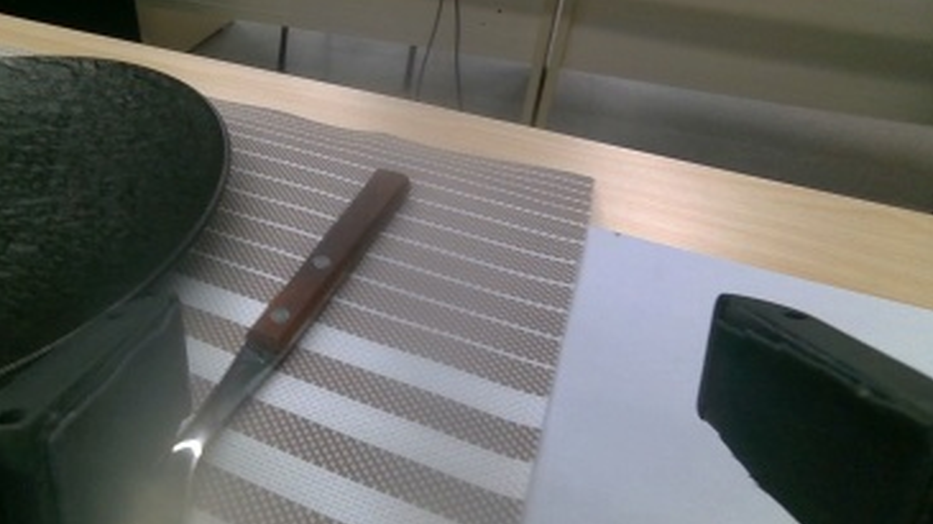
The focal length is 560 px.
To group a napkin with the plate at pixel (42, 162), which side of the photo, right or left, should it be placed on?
Left

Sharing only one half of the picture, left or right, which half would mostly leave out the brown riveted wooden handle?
Right

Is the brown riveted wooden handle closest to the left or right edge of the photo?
Left

